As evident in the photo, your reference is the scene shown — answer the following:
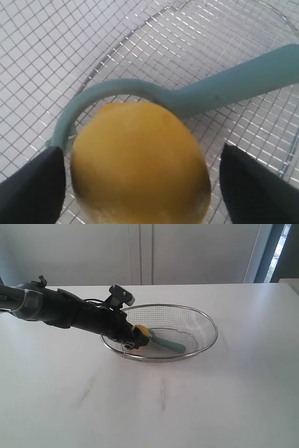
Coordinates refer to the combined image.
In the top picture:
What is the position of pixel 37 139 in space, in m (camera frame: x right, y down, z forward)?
(-0.063, 0.015, 0.159)

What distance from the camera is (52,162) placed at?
103mm

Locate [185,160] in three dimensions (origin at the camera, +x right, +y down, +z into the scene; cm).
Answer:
(1.2, 1.7, 10.0)

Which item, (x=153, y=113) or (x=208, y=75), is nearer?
(x=153, y=113)

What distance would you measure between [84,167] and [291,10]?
0.186 m

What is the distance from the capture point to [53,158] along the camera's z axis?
104 millimetres

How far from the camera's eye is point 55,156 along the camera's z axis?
0.347ft

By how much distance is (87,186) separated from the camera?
100 mm

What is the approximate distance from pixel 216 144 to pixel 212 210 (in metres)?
0.036

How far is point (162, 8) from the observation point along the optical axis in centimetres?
20.0

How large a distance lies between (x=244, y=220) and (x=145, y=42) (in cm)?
12.8

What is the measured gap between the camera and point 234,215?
109 millimetres

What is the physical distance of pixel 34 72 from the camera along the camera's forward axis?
158 millimetres

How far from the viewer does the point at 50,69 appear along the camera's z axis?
0.164 m

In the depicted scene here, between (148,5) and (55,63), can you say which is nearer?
(55,63)

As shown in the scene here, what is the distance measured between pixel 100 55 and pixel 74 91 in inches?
1.17

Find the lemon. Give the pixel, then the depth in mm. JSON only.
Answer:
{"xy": [141, 177], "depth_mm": 94}

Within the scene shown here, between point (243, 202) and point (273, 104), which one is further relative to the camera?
point (273, 104)
